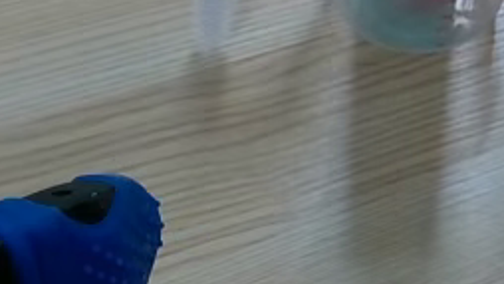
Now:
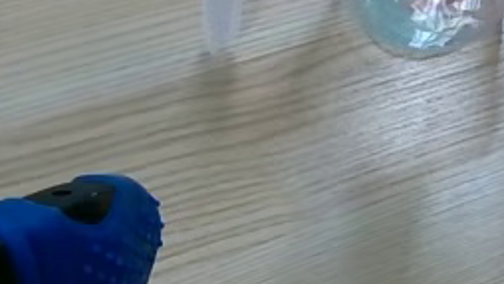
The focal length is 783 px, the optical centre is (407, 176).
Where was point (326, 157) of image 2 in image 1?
[319, 157]
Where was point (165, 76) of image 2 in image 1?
[158, 76]
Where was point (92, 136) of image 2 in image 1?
[85, 135]
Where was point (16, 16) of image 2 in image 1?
[9, 16]
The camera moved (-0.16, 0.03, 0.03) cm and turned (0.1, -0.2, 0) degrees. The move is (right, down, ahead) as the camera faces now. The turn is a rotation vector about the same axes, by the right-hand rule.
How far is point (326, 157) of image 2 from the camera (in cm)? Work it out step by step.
Same point in image 1: (319, 157)
Lens distortion: small
Without the rotation = (319, 157) rotated by (-0.1, 0.2, 0) degrees = (322, 158)
Disparity in x = 322 − 326 = -4 px, too small to triangulate
Depth ≈ 31.8 cm
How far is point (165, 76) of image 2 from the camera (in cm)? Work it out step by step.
Same point in image 1: (158, 76)
Lens distortion: small
Without the rotation = (158, 76) rotated by (-0.1, 0.2, 0) degrees = (161, 77)
Disparity in x = 161 − 165 = -4 px, too small to triangulate
Depth ≈ 33.1 cm
